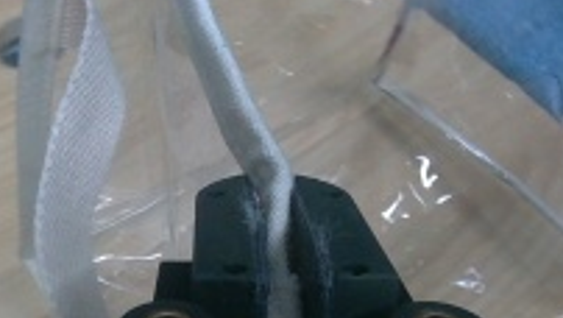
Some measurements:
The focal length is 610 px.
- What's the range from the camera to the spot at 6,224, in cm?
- Looks like 32.5 cm.
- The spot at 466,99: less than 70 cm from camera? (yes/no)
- Yes.
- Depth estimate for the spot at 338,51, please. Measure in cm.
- Roughly 43.6 cm.
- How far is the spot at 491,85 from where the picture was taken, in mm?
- Roughly 439 mm from the viewpoint.
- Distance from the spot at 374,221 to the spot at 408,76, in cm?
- I get 11.9 cm.
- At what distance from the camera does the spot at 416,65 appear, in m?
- That's 0.440 m.
